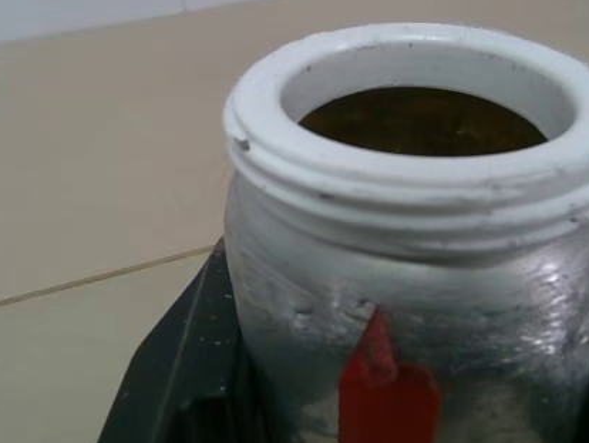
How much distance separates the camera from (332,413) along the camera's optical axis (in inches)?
2.40

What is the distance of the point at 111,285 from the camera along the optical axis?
0.220 meters

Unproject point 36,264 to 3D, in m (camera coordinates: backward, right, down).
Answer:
(-0.237, -0.106, 0.017)

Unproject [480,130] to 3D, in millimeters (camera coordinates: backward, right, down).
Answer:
(-68, 23, -11)

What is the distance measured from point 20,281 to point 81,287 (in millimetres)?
28

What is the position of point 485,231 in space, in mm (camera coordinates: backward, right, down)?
(-50, 18, 1)

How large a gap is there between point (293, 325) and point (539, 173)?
0.094ft

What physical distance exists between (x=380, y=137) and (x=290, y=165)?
0.91 inches

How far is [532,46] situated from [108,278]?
19.3 cm

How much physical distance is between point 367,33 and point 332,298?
3.3 cm

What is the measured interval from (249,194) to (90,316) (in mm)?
167

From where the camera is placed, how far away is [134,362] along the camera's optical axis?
65mm

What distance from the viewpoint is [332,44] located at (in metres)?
0.065

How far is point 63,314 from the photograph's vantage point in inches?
8.26

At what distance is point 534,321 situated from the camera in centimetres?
5.4

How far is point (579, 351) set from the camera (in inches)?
2.23

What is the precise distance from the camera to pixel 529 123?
0.064m

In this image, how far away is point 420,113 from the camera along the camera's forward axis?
0.229 ft
